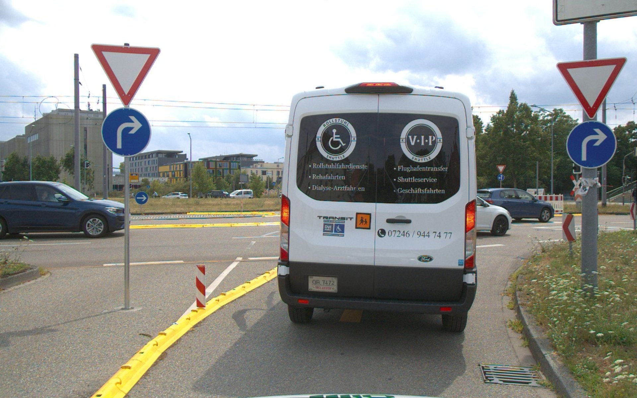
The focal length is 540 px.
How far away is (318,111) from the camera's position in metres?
5.23

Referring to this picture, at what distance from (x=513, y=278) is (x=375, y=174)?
5284 millimetres

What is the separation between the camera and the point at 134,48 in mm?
6768

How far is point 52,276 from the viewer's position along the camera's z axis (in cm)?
934

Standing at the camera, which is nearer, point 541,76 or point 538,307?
point 538,307

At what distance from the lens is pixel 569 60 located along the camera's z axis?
724 centimetres

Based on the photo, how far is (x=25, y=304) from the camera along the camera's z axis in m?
6.94

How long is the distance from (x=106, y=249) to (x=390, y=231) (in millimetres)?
9849

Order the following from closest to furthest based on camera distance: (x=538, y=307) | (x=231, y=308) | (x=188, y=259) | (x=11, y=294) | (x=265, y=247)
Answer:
(x=538, y=307) → (x=231, y=308) → (x=11, y=294) → (x=188, y=259) → (x=265, y=247)

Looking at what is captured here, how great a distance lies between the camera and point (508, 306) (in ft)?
23.6

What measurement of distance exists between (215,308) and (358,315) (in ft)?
5.85

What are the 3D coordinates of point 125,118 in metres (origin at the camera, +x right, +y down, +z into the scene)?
(-2.50, -0.93, 6.73)

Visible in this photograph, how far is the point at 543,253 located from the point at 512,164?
5212 cm

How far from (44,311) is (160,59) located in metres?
3.32

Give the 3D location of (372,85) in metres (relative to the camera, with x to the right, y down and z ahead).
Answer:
(0.49, -1.07, 5.47)

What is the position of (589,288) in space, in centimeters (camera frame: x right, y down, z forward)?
(282, 94, 570)

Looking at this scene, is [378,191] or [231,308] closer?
[378,191]

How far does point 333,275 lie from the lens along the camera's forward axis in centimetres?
522

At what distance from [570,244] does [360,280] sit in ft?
29.5

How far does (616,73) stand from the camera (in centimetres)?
689

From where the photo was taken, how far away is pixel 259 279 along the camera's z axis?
28.0 ft

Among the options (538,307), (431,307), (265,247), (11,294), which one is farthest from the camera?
(265,247)

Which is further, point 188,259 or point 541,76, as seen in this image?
point 188,259
